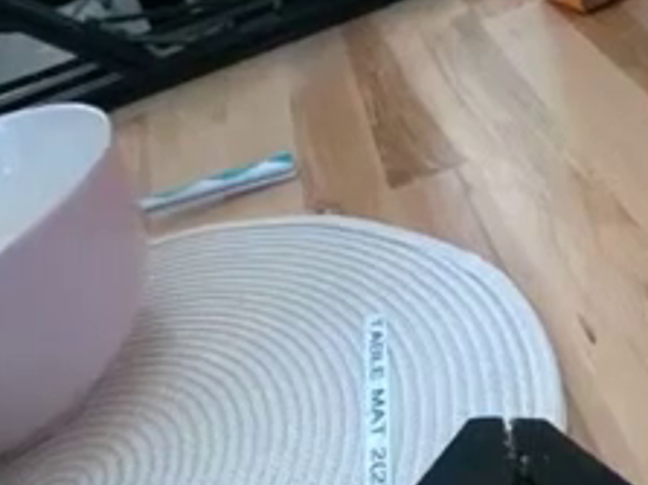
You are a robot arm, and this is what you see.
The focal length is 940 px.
Q: Camera-to-pixel x=262, y=469 range, in inches? No need to be exact.
A: 13 inches
Q: Camera-to-pixel x=576, y=117 range, in inches? No need to be exact.
A: 18 inches
Q: Camera-to-pixel x=367, y=225 range, in inches? No need to be exact.
A: 17 inches
Q: Camera-to-pixel x=257, y=135 range, in inches? No need to be exact.
A: 24 inches
Q: Camera-to-pixel x=605, y=27 range, in inches? No need to be exact.
A: 21 inches
Q: Camera-to-pixel x=207, y=329 range, in inches? No need to be exact.
A: 16 inches
Q: Can you tell how far pixel x=201, y=155 is from the camera, in inches? No need to be exact.
A: 24 inches
